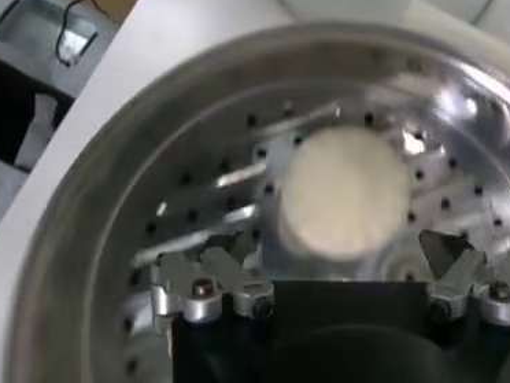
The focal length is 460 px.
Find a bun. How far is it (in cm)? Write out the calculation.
Position in the image: (344, 190)
Edges: (277, 192), (410, 192)
Apparent size = 410 - 277 = 133 px
True size: about 7.7 cm
Distance from the camera = focal length * true size / apparent size = 460 * 7.7 / 133 = 26.6 cm
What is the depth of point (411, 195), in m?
0.29
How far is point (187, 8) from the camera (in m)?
0.46
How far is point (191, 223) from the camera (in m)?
0.27
